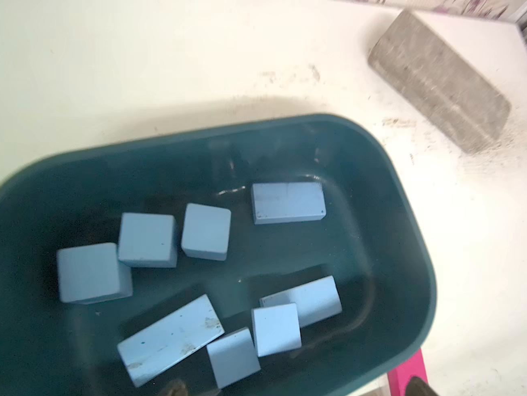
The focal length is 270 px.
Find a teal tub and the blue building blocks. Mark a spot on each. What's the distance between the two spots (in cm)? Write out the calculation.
Teal tub: at (165, 168), depth ≈ 18.8 cm
Blue building blocks: at (170, 338), depth ≈ 18.1 cm
Gap in the image plane ≈ 10.8 cm
Depth gap = 18.8 − 18.1 = 0.7 cm
Distance = √(gap in the image plane² + depth gap²) = √(10.8² + 0.7²) = 10.8 cm
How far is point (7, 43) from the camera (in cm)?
21.0
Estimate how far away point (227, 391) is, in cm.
19.2
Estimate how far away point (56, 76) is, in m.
0.214
